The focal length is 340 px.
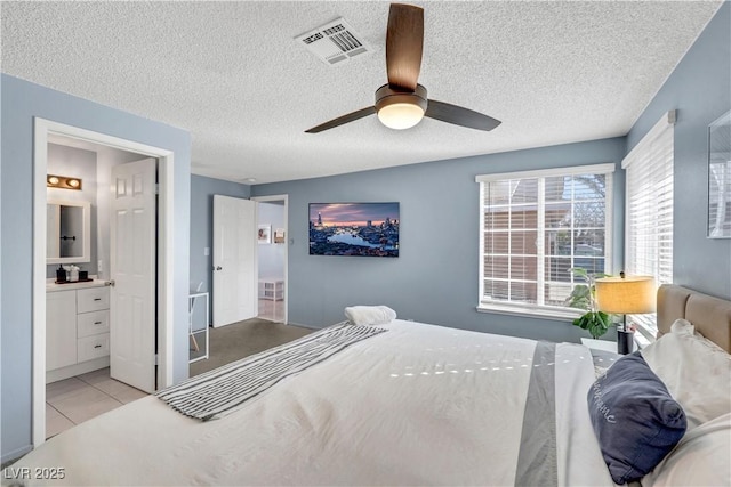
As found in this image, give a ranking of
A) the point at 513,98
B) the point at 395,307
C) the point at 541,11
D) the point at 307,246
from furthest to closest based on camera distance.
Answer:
the point at 307,246 → the point at 395,307 → the point at 513,98 → the point at 541,11

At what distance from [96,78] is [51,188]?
2257 mm

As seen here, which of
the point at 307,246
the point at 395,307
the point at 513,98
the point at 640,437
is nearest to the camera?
the point at 640,437

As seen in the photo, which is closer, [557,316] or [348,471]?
[348,471]

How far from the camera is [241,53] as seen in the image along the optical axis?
6.08 ft

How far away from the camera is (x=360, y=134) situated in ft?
10.7

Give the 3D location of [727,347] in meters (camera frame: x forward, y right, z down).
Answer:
(1.21, 1.30, 0.37)

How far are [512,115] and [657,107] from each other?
0.92 m

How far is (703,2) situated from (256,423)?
259cm

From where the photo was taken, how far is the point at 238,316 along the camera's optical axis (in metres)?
5.72

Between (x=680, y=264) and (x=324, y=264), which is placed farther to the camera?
(x=324, y=264)

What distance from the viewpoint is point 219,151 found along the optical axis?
383 centimetres

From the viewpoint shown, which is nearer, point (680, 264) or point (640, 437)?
point (640, 437)

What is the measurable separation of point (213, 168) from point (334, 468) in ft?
15.0

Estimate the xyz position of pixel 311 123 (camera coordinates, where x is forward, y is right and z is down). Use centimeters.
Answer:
(292, -47, -104)

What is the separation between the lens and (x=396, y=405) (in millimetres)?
1493

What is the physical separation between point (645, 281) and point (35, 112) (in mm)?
4113

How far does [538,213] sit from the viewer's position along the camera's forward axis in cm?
373

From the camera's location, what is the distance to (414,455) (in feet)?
3.75

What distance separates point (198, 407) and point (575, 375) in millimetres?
1889

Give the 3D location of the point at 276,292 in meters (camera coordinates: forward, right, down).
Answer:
(8.11, -2.13, 1.18)

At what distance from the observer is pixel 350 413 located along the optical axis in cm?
141

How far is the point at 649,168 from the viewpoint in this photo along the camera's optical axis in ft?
8.23
